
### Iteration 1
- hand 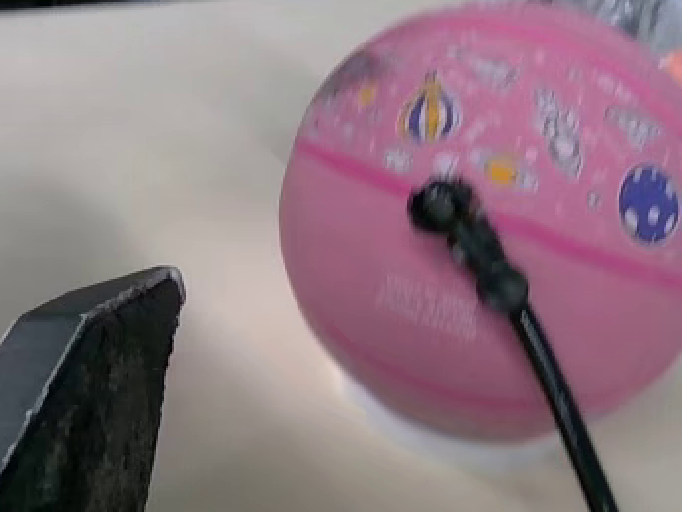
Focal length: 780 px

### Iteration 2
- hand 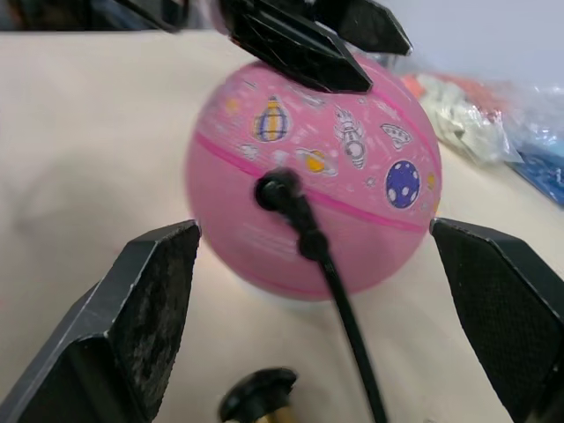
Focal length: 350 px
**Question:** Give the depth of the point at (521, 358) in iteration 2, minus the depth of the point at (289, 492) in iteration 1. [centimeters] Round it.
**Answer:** -23 centimetres.

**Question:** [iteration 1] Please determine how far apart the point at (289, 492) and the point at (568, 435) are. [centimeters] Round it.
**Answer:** 12 centimetres.

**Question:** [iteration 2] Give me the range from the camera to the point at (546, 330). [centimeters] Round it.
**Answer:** 6 centimetres.

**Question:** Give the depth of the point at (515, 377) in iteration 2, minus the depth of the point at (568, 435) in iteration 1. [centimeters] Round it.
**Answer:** -15 centimetres.

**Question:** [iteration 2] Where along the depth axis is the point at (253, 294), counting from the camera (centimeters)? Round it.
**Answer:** 27 centimetres.

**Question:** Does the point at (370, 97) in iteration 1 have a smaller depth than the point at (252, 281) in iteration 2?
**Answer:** No.

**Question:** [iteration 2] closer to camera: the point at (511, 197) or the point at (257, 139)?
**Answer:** The point at (257, 139).

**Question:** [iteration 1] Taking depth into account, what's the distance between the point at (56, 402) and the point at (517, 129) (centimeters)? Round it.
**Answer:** 22 centimetres.

